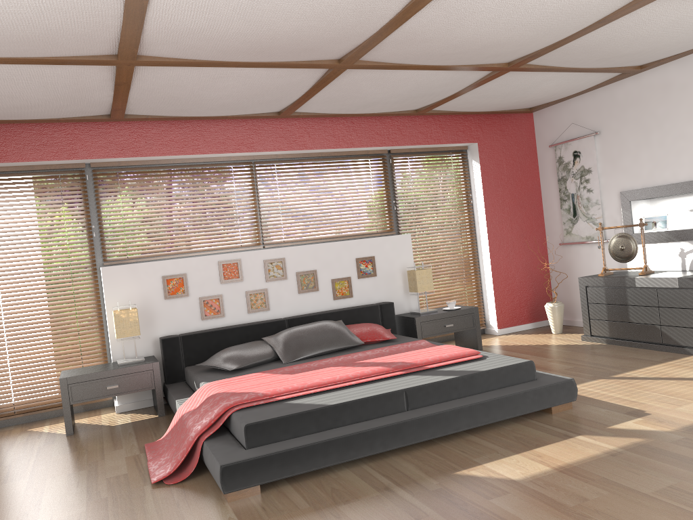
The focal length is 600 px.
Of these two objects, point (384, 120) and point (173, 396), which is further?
point (384, 120)

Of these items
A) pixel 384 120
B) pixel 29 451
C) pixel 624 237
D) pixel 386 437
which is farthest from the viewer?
pixel 384 120

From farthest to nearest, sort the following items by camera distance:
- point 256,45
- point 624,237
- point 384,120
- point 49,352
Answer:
point 384,120 → point 624,237 → point 49,352 → point 256,45

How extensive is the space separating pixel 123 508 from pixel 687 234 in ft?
15.9

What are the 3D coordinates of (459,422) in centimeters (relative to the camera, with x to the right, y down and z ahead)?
(62, 90, 332)

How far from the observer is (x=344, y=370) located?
3.84 metres

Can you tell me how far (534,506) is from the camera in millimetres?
2455

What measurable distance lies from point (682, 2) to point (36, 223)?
495cm

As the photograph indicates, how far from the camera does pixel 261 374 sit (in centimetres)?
410

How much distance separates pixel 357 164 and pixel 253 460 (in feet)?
12.5

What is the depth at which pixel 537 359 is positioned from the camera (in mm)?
5149

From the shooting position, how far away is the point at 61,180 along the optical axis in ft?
16.6

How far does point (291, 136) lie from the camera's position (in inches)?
223

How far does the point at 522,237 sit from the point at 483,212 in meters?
0.57

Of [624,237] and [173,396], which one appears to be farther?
[624,237]

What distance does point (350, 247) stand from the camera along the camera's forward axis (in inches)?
227

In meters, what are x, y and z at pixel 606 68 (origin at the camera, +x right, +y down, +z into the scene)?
(2.15, -1.58, 4.97)

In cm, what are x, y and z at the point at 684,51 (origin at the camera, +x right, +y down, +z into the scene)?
(267, -164, 474)

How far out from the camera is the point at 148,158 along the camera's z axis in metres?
5.21

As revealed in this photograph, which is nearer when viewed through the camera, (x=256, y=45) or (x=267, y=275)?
(x=256, y=45)

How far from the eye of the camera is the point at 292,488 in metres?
2.92

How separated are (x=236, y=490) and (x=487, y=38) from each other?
2.95 meters

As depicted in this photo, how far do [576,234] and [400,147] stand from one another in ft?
6.89
